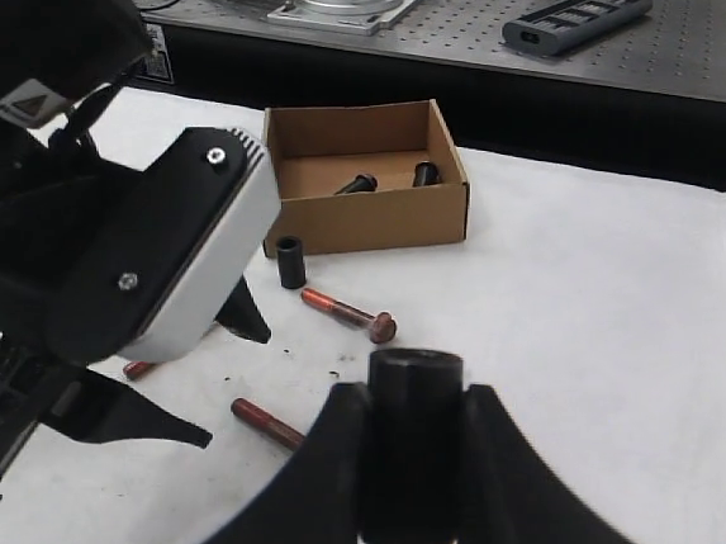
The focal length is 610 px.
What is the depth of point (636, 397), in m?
0.355
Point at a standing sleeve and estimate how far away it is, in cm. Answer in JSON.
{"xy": [292, 259], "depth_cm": 41.0}
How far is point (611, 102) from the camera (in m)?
0.602
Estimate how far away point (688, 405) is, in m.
0.352
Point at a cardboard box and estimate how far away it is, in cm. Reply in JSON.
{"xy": [368, 221], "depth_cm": 44.3}
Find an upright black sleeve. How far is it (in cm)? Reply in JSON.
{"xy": [413, 455], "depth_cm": 11.2}
